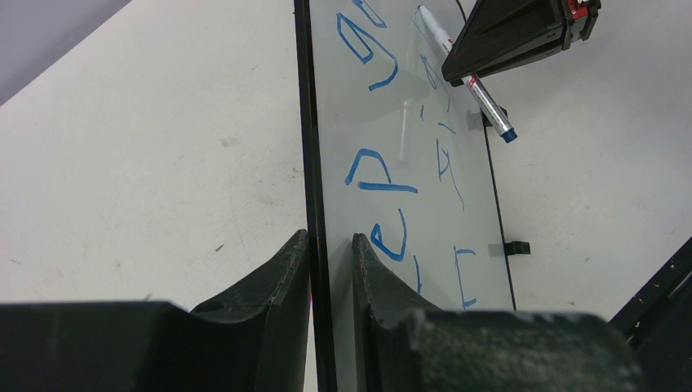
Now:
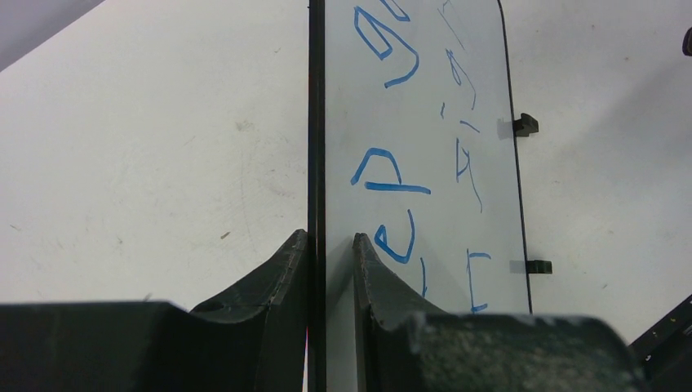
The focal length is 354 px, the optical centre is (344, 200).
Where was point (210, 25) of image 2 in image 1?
[188, 51]
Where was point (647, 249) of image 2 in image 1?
[624, 220]
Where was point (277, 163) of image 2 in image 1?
[263, 174]
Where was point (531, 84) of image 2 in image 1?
[497, 75]
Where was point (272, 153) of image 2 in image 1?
[258, 164]
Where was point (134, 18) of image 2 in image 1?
[116, 51]
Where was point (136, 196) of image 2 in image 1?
[131, 219]
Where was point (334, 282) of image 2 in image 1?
moved
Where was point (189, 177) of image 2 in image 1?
[180, 196]
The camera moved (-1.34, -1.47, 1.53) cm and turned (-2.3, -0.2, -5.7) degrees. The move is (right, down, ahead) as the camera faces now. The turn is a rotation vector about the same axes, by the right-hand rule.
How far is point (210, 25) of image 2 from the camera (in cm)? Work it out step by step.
Match in image 1: (188, 51)
Lens distortion: small
Corrected for the turn = (188, 51) rotated by (2.3, 0.2, 5.7) degrees = (203, 19)
Shift in x = 203 - 210 = -7 px, too small to triangulate
Depth ~ 44.1 cm
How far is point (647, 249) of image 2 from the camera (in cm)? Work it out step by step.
Match in image 1: (624, 220)
Lens distortion: small
Corrected for the turn = (624, 220) rotated by (2.3, 0.2, 5.7) degrees = (622, 234)
Shift in x = 622 - 647 = -25 px
Pixels from centre = 622 - 344 = 278 px
Depth = (focal length * move right - pixels from centre * move ahead) / shift = (354 * (-1.34) - 278 * 1.53) / (-25) = (-474.36 - 425.34) / (-25) = -899.7 / (-25) = 36.0 cm
